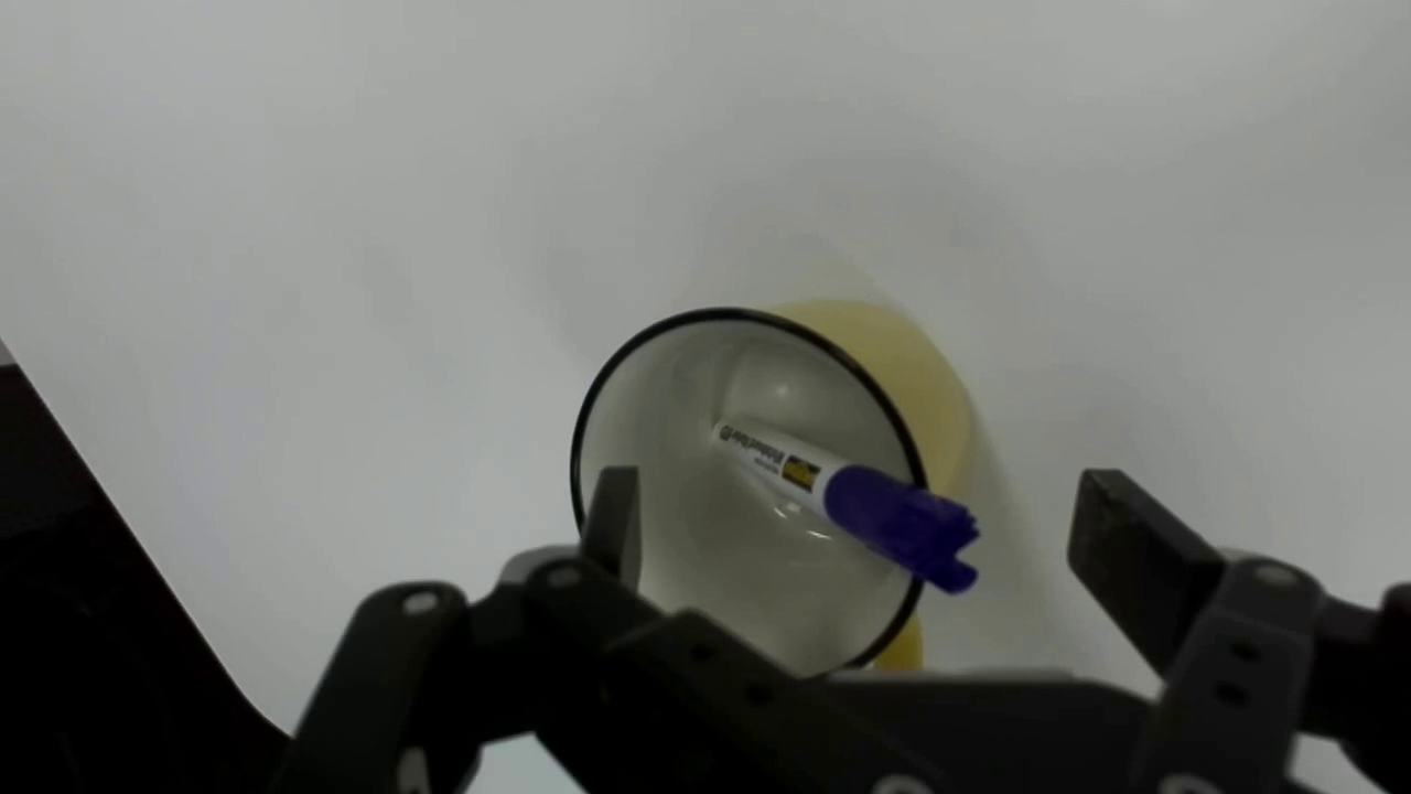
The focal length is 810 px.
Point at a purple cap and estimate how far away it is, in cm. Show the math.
Pixel: (908, 522)
Opposite edges: (887, 556), (925, 490)
Size in the image = sqrt((925 - 887)**2 + (556 - 490)**2) = 76 px
Physical size ~ 1.5 cm
Distance from the camera = focal length * physical size / size in the image = 810 * 1.5 / 76 = 16.0 cm
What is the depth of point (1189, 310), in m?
0.220
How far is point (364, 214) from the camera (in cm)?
35.2
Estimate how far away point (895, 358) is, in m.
0.251
